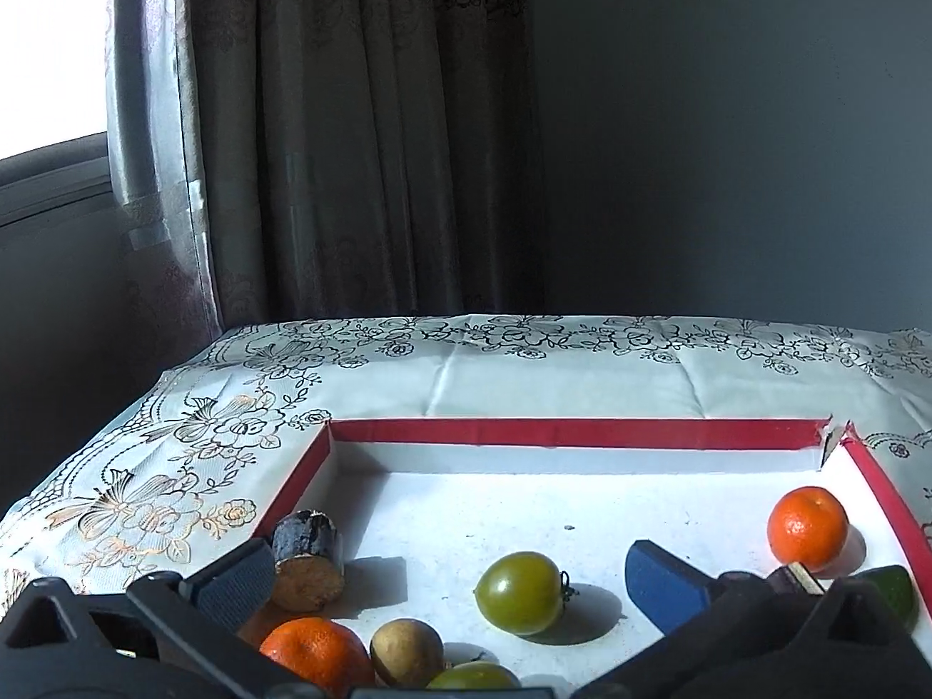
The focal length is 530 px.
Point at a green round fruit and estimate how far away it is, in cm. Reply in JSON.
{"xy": [522, 592], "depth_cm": 19.1}
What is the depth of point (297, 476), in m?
0.27
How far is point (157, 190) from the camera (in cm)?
54.4
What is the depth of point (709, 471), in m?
0.28
